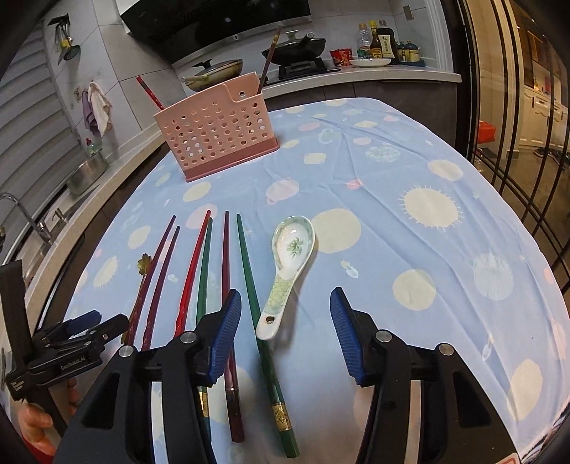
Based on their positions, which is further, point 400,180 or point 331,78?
point 331,78

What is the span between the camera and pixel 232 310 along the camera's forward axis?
0.102m

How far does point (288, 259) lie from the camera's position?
0.605ft

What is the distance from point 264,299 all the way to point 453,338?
14.5 centimetres

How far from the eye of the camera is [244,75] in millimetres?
296

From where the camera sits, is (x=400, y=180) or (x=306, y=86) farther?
(x=306, y=86)

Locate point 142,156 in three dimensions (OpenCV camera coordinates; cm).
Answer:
(-52.5, -30.3, 63.8)

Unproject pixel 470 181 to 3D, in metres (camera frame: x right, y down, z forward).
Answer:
(0.226, -0.073, 0.195)

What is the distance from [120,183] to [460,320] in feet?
2.661

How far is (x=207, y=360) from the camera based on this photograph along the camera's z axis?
0.224 ft

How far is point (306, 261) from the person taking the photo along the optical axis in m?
0.178

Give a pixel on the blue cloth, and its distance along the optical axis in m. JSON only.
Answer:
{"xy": [391, 200], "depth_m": 0.207}

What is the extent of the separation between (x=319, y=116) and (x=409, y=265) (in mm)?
412

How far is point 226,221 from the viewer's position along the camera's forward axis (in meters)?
0.250

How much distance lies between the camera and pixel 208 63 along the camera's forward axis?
0.792m

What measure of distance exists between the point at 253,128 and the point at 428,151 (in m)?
0.277

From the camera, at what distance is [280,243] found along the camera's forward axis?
193 millimetres
